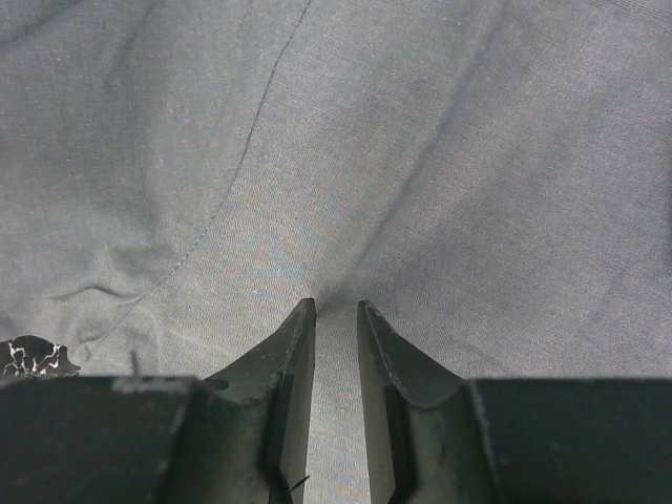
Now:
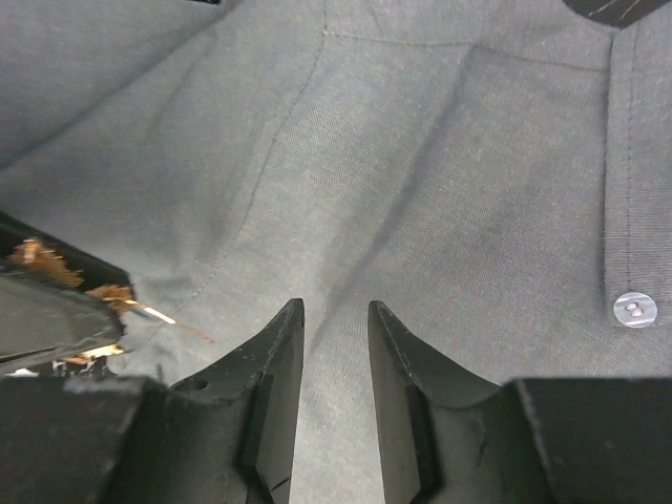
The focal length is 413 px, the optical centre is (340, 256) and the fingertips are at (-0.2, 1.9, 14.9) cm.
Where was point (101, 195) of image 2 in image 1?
[59, 143]
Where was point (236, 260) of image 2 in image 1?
[228, 222]
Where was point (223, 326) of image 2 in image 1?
[213, 300]
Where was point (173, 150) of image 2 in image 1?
[146, 89]
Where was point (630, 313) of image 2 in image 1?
out of view
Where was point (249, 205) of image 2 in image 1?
[243, 153]
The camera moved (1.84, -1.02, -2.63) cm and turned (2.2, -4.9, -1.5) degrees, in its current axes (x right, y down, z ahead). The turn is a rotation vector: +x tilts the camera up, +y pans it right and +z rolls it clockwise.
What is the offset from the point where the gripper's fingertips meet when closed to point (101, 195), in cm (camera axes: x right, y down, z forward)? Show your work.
Same point in image 1: (59, 143)
Lens distortion: small
Without the rotation = (59, 143) rotated by (-2.2, 4.9, 1.5) degrees = (113, 159)
Shift in y = 159 - 195 = -36 px
Pixels from centre = 159 - 256 = -97 px
Depth = (focal length · move down - pixels from centre · move ahead) / shift = (413 · (-1.02) - (-97) · (-2.63)) / (-36) = (-421.26 - 255.11) / (-36) = -676.37 / (-36) = 18.8 cm
Right of the camera = (x - centre x) · depth / focal length = (101 - 340) · 18.8 / 413 = -10.9 cm
Down from the camera = (y - centre y) · depth / focal length = (195 - 256) · 18.8 / 413 = -2.8 cm
Offset = (right, down, depth) - fingertips = (-10.9, -2.8, 18.8) - (-0.2, 1.9, 14.9) = (-10.7, -4.7, 3.9) cm
If I closed now, would that point be between the fingertips? no
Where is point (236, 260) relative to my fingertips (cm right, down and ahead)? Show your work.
Same point in image 1: (228, 222)
Lens distortion: small
Without the rotation = (228, 222) rotated by (-2.2, 4.9, 1.5) degrees = (266, 236)
Shift in x = 266 - 236 = 30 px
Pixels from centre = 266 - 340 = -74 px
Depth = (focal length · move right - pixels from centre · move ahead) / shift = (413 · 1.84 - (-74) · (-2.63)) / 30 = (759.92 - 194.62) / 30 = 565.3 / 30 = 18.8 cm
Right of the camera = (x - centre x) · depth / focal length = (236 - 340) · 18.8 / 413 = -4.7 cm
Down from the camera = (y - centre y) · depth / focal length = (260 - 256) · 18.8 / 413 = 0.2 cm
Offset = (right, down, depth) - fingertips = (-4.7, 0.2, 18.8) - (-0.2, 1.9, 14.9) = (-4.5, -1.7, 3.9) cm
If I closed now, would that point be between the fingertips? no
